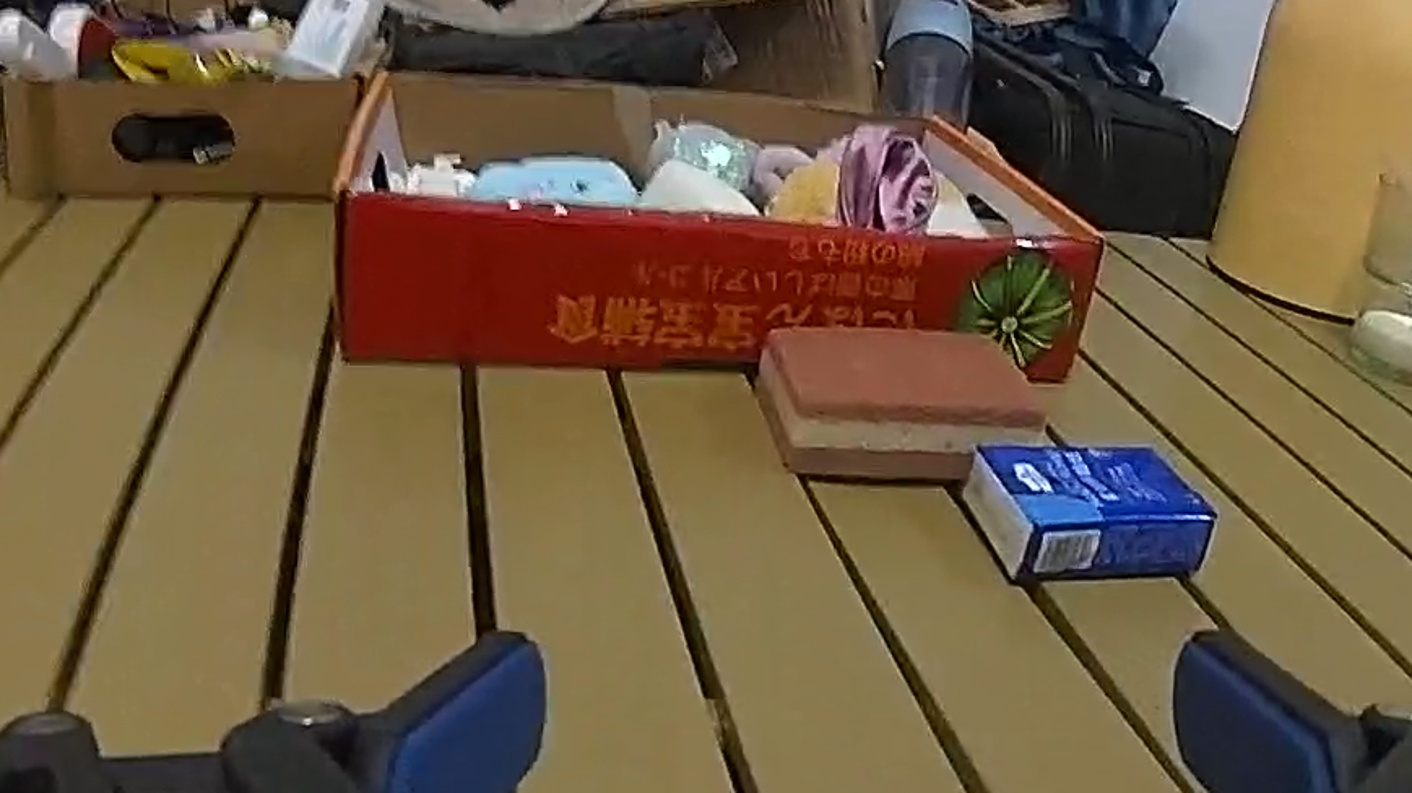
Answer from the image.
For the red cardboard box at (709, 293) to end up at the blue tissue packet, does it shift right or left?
Right.
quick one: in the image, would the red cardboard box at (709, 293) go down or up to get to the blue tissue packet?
Down.
